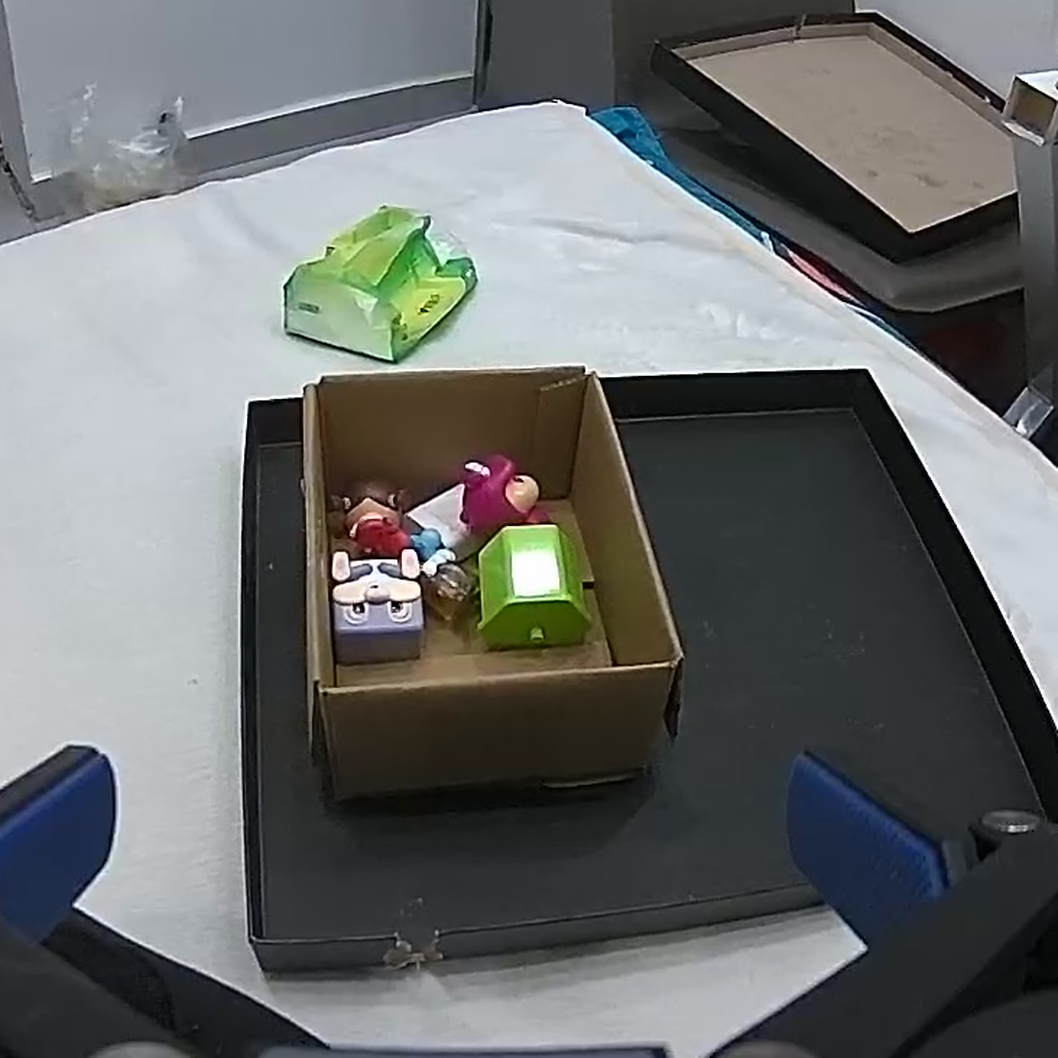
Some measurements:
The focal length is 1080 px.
Input: Which one is farther, camera-wise: the green tissue pack at pixel (390, 278) or the cube toy at pixel (526, 564)?
Output: the green tissue pack
Input: Looking at the picture, what's the actual width of the cube toy at pixel (526, 564)?
Output: 5.0 centimetres
Input: Need depth of the brown cardboard box at pixel (454, 714) from the camera.
Output: 41.7 centimetres
Input: check: width of the green tissue pack at pixel (390, 278) < 12 centimetres? True or false?
Output: true
